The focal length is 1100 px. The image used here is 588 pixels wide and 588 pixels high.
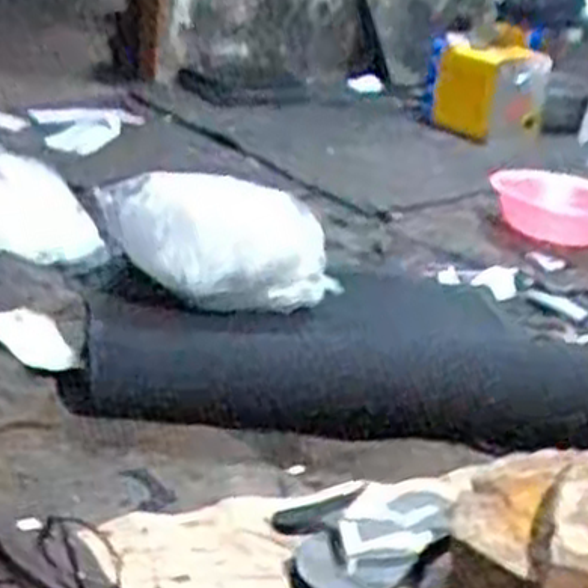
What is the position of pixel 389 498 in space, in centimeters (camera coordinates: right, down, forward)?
(10.9, 23.3, 124.0)

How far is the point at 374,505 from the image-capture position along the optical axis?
1211 mm

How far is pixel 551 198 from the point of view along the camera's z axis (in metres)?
2.395

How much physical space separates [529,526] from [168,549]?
1.243 feet

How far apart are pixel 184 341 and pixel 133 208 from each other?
25.0cm

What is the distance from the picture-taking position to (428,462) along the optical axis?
4.535 ft

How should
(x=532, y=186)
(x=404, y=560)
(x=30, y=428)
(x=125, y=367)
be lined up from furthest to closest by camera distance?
(x=532, y=186) → (x=125, y=367) → (x=30, y=428) → (x=404, y=560)

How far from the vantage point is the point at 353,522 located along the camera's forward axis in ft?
3.755

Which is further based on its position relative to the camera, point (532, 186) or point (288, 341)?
point (532, 186)

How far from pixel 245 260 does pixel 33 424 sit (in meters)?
0.642

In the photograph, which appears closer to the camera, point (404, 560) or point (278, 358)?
point (404, 560)

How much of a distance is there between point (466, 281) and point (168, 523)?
103.2cm

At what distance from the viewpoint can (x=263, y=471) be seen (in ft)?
4.261

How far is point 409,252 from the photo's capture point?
2190 millimetres

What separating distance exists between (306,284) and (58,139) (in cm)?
110.9

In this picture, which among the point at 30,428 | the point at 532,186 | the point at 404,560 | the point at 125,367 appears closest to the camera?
the point at 404,560

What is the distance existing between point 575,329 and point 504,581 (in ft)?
3.319

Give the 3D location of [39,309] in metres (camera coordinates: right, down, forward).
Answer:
(-0.382, 0.024, 1.639)

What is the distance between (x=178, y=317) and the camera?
5.526 ft

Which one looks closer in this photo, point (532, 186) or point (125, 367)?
point (125, 367)

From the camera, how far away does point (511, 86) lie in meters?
2.831

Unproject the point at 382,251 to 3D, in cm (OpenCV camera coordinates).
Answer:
(17.5, -8.4, 220.2)

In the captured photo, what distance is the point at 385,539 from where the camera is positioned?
1137mm
